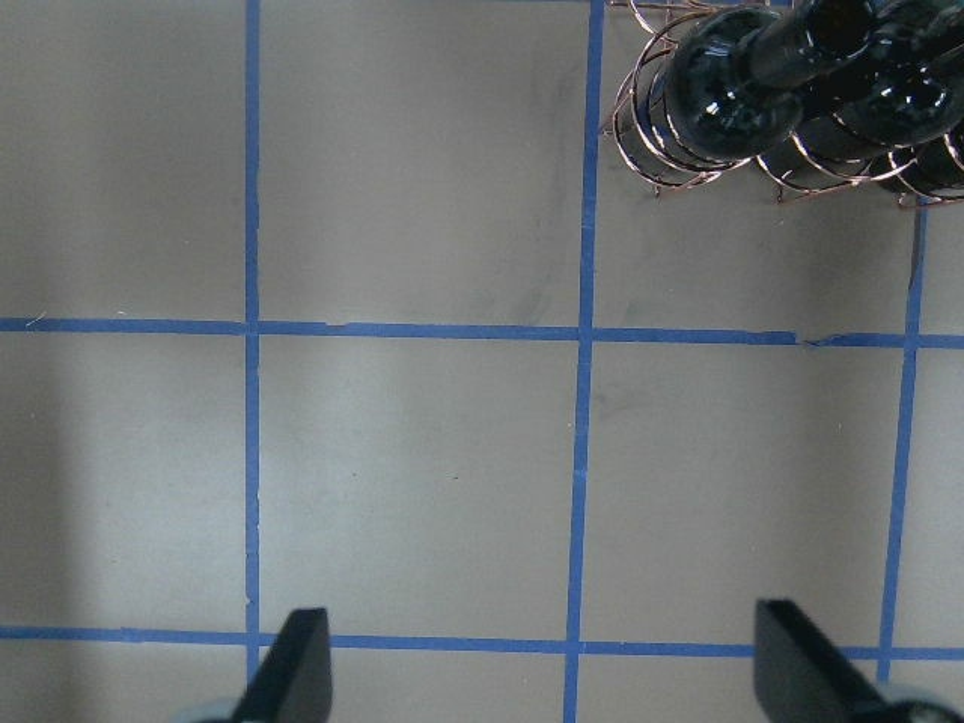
Prompt: How much do I need to move up or down, in my own frame, to center the gripper on the bottle near (898, 98)?
Response: up by 6.6 inches

Prompt: Should the hand be moved left or right to match up with the bottle near (898, 98)?
Response: right

Prompt: How much more must the gripper move forward for its fingers to be level with the bottle near (898, 98)?
Response: 7.4 inches

